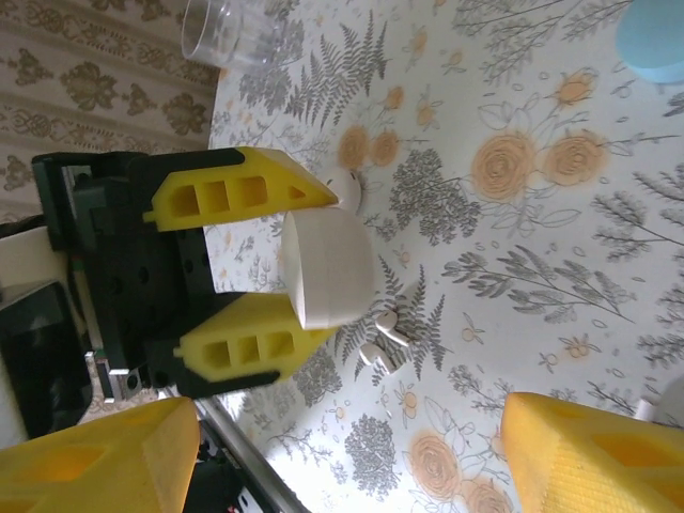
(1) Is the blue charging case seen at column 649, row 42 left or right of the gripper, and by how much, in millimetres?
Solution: 128 millimetres right
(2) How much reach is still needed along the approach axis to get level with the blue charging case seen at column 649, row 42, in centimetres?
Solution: 12.5 centimetres
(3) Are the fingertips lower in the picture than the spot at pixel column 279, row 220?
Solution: yes
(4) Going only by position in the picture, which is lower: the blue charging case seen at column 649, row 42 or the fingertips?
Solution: the fingertips
